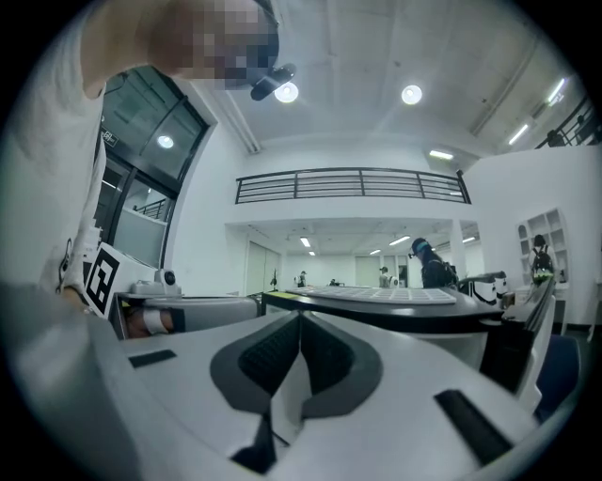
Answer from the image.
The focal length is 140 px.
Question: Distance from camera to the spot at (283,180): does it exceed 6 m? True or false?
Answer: false

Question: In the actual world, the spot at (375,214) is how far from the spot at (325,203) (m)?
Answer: 1.06 m

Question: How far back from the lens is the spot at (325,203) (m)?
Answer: 2.89 m

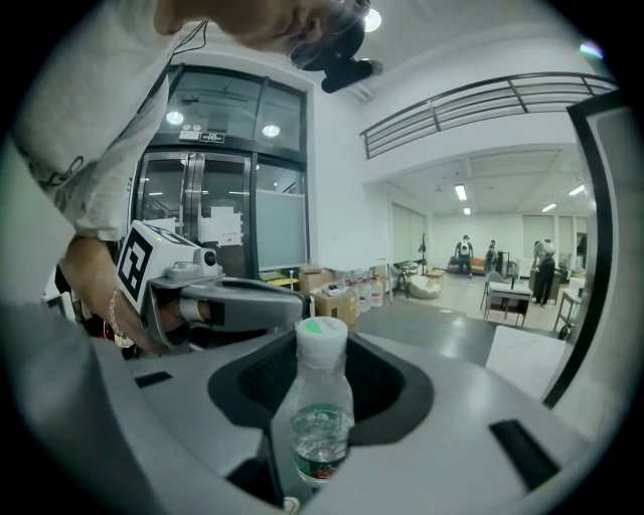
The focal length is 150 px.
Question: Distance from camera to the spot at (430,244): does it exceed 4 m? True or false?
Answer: true

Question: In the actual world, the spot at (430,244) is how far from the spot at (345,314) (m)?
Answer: 6.39 m

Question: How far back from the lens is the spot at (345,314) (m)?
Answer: 1.90 m

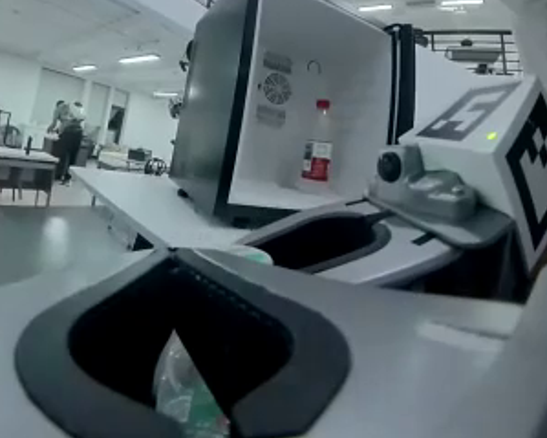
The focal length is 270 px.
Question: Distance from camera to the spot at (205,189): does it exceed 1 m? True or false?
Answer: false

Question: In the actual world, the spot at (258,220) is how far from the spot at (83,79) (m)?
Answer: 6.45 m

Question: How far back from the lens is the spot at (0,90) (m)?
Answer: 3.59 m

